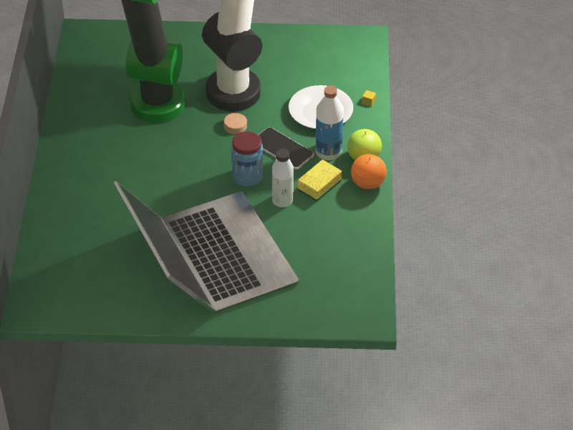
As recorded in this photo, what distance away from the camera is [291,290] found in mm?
3349

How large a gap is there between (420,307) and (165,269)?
123.6 cm

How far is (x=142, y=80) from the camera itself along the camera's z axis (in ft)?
12.041

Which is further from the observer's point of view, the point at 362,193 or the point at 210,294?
the point at 362,193

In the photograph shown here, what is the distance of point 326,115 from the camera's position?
353.4 cm

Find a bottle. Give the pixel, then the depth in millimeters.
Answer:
(282, 179), 3460 millimeters

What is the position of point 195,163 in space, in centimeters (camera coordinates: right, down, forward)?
(-21.8, -12.4, 362.5)

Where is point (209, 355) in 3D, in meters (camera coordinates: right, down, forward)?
(-0.208, 0.378, 4.098)

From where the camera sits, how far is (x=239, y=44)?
3.609 metres

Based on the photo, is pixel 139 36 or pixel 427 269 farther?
pixel 427 269

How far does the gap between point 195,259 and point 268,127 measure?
0.463 meters

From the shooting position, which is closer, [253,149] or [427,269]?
[253,149]

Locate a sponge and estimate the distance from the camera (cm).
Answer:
[319,180], 353.6 cm

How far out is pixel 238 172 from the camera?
353.8cm

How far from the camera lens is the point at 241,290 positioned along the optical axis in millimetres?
3331

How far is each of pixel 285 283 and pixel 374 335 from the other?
0.772 feet

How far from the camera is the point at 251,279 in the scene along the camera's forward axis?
3353mm

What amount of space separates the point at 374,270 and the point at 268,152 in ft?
1.451

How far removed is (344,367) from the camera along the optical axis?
4072mm
